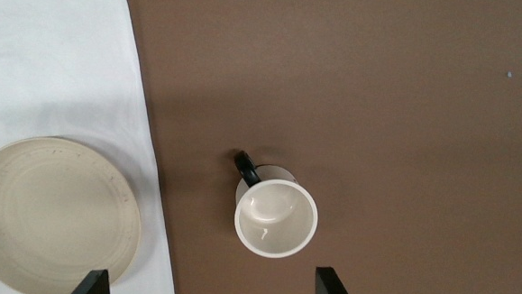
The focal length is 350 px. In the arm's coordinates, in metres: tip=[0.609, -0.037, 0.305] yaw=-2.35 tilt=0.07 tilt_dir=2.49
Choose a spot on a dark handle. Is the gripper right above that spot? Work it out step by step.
Dark handle: at (244, 163)
Spot straight below the gripper: (223, 149)
Error right in the image ≈ 0.027 m
Error up in the image ≈ -0.009 m
Image right, in the arm's axes = (cos(yaw), sin(yaw)) = (cos(-2.35), sin(-2.35)) = (-0.703, -0.711)
Image up, in the arm's axes = (-sin(yaw), cos(yaw)) = (0.711, -0.703)
Move = error right * image right + error up * image up = 0.027 * (-0.703, -0.711) + (-0.009) * (0.711, -0.703) = (-0.025, -0.013) m
Target = tip + move = (0.609, -0.037) + (-0.025, -0.013) = (0.584, -0.050) m
Distance to move = sqrt((-0.025)^2 + (-0.013)^2) = 0.028 m
Lined up (within 0.02 m)? 0.028 >= 0.02, so no
